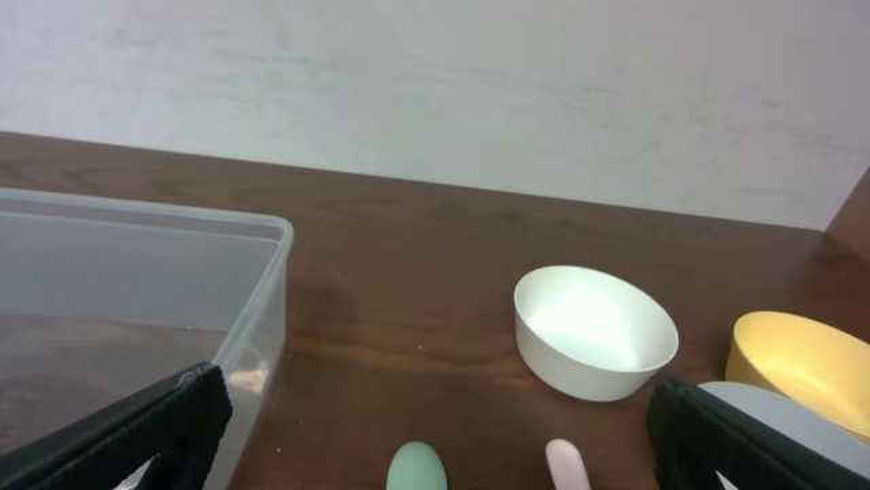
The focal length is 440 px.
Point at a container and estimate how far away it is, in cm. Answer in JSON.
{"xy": [596, 331], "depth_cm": 37.1}
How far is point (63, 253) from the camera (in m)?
0.304
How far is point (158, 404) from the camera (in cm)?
7.4
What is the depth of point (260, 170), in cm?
58.1
